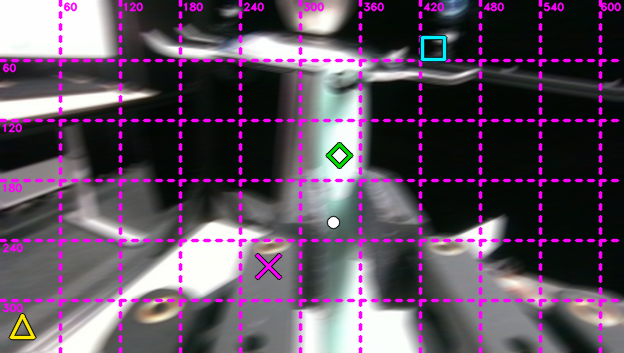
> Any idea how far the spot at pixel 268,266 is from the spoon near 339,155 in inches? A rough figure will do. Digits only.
2
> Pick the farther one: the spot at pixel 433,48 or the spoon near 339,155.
spot at pixel 433,48
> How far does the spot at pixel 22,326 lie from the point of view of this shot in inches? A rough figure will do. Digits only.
46
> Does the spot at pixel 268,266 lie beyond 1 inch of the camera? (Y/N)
Y
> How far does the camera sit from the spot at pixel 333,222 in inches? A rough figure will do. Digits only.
4
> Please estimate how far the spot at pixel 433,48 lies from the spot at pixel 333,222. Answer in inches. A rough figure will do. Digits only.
51
